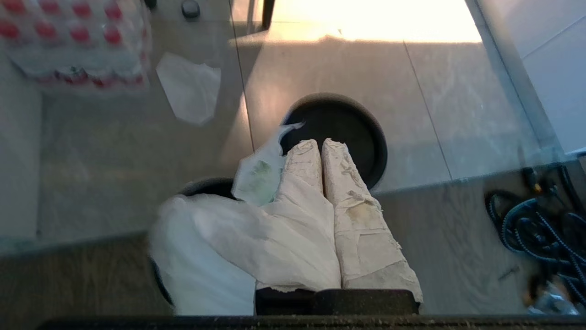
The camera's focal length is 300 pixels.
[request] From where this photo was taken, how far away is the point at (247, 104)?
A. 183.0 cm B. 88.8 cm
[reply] B.
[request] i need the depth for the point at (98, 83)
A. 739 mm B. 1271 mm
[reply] A.
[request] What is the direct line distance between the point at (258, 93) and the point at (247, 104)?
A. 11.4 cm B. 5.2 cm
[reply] B.
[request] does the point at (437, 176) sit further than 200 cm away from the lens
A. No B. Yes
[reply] A.
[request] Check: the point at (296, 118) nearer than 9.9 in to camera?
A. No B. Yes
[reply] A.
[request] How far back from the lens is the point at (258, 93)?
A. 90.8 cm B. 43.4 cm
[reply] A.
